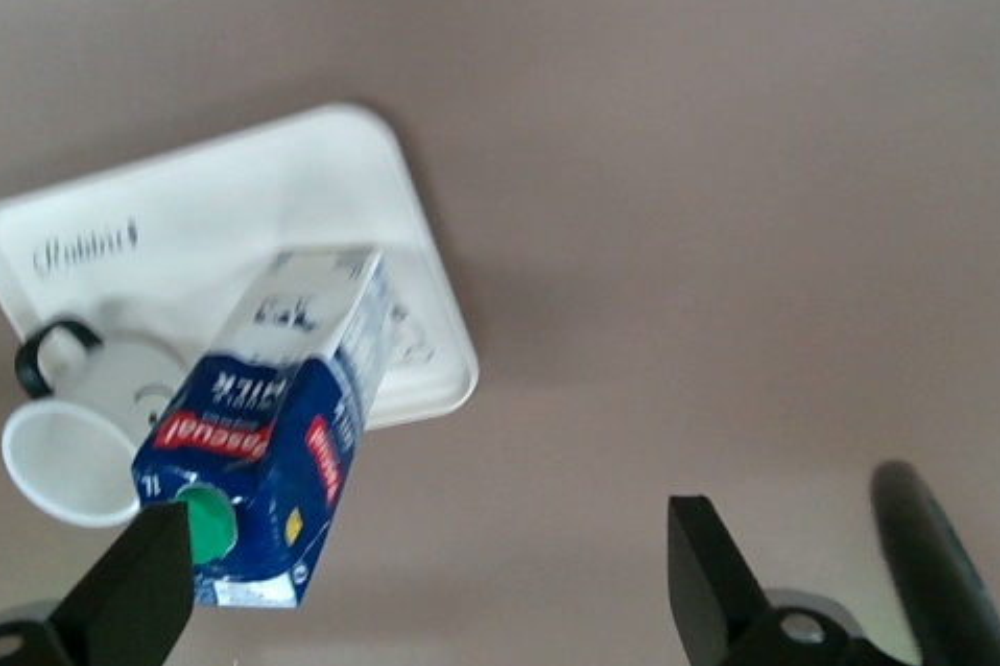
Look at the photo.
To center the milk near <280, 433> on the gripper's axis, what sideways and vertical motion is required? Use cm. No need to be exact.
8 cm to the left, 6 cm down
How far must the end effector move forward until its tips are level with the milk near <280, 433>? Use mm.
202 mm
